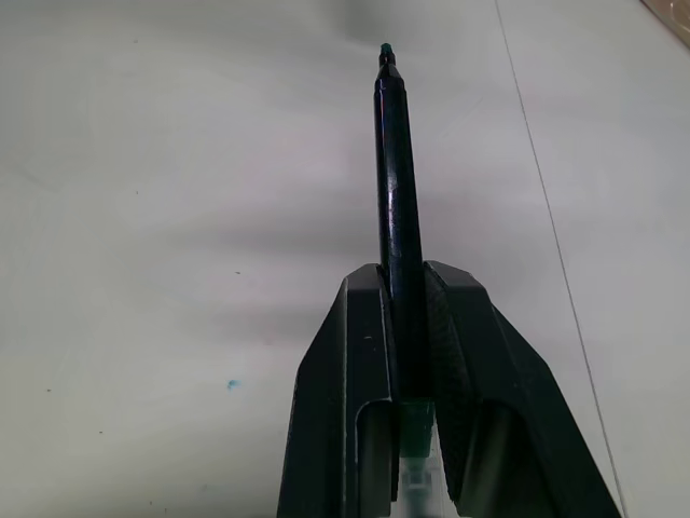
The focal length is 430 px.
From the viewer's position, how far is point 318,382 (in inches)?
2.53

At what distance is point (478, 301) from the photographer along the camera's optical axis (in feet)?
0.235

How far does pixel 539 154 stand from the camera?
0.296m

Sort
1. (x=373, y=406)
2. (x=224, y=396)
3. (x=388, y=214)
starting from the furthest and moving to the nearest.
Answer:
1. (x=224, y=396)
2. (x=388, y=214)
3. (x=373, y=406)

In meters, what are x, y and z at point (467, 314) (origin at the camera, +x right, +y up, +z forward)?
(0.021, -0.009, 0.069)

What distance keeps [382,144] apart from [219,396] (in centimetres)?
11.9

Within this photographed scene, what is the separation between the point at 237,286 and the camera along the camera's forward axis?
0.188 metres

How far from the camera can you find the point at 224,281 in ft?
0.611

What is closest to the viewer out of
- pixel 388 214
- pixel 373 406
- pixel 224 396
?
pixel 373 406

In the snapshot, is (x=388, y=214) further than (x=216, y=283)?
No

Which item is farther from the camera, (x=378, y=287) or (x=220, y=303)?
(x=220, y=303)

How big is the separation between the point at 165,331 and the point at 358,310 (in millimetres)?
123

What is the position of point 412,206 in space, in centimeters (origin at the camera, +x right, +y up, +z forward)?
(1.6, 1.2, 9.7)

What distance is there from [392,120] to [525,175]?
222 millimetres

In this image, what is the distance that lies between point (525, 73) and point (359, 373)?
1.086 feet

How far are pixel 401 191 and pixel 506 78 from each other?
0.885 ft

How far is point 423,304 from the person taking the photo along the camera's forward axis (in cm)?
8.7

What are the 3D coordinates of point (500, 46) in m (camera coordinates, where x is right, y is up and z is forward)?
(0.123, 0.161, 0.321)

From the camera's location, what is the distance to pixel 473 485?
6.5cm

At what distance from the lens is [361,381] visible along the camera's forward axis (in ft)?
0.201

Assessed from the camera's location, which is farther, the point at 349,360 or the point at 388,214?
the point at 388,214

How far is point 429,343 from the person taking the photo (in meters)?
0.083
